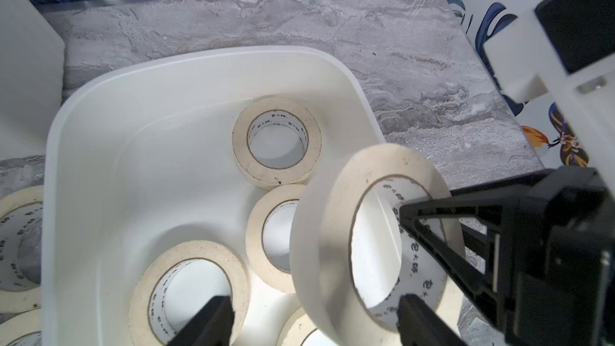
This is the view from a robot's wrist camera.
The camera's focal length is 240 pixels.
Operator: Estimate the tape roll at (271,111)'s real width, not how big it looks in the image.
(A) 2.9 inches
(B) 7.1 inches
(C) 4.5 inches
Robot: C
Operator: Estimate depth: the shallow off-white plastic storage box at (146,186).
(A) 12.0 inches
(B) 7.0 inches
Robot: A
